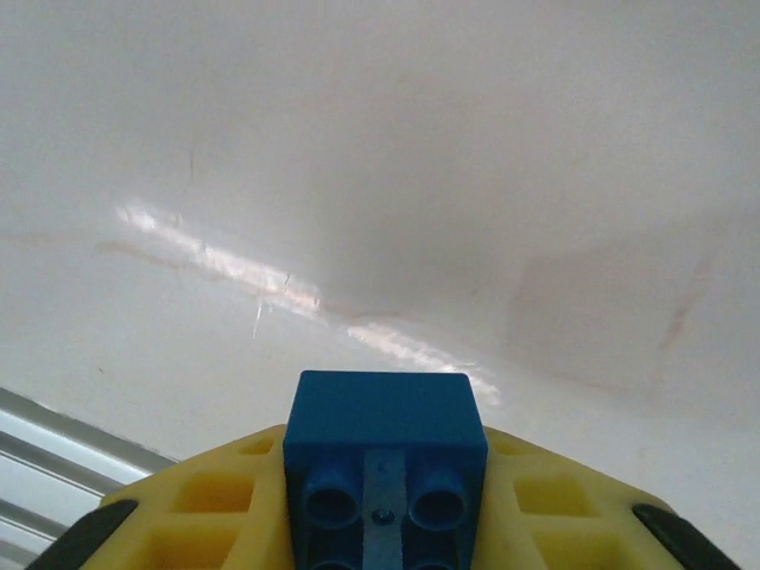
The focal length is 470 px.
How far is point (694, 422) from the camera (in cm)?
14.5
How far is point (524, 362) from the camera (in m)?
0.142
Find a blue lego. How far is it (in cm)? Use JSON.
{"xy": [386, 448], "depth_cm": 7.3}
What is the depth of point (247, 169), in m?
0.130
